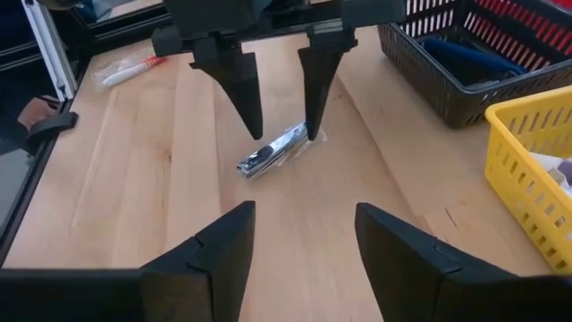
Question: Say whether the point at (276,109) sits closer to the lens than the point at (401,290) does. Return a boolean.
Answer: false

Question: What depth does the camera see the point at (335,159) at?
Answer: about 24.1 centimeters

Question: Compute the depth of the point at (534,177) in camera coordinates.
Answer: about 14.8 centimeters

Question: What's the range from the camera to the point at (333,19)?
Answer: about 18.9 centimeters

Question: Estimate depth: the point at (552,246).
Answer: about 15.6 centimeters

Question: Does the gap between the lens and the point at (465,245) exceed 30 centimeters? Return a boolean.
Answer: false

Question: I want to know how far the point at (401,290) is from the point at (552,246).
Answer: about 14.4 centimeters

